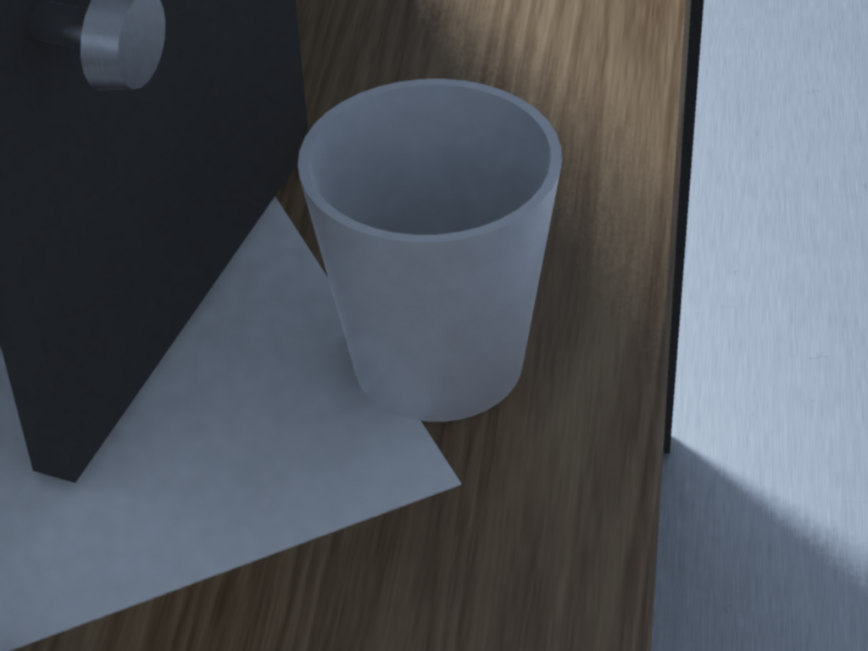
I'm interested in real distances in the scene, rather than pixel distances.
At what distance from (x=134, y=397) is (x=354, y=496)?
0.078 m

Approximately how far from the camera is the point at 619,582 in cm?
52.0

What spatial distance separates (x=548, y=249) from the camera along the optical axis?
62.2cm

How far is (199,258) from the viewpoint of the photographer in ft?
1.950

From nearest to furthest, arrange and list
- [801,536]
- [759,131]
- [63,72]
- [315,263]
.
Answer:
[63,72] < [315,263] < [801,536] < [759,131]

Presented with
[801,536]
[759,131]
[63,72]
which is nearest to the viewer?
[63,72]

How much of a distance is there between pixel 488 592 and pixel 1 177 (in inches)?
6.70

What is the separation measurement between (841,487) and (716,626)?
170 mm

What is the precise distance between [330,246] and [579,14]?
232 millimetres

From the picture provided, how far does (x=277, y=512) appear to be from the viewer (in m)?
0.542

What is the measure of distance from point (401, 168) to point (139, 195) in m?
0.079

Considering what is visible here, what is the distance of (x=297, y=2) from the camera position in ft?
2.403

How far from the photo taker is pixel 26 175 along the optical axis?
1.584ft

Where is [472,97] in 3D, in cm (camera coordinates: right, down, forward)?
(1.1, -6.6, 55.4)

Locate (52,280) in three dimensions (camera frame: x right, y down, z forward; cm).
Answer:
(-10.1, -1.2, 50.8)

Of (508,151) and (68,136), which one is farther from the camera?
(508,151)

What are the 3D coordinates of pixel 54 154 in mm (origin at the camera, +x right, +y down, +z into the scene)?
(-98, -44, 494)

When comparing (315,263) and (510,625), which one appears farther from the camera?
(315,263)

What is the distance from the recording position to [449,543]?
20.94 inches

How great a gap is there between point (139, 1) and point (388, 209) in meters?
0.136

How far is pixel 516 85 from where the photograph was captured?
688 millimetres

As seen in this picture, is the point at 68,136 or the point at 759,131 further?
the point at 759,131

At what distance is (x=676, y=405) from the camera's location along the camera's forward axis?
5.013 feet
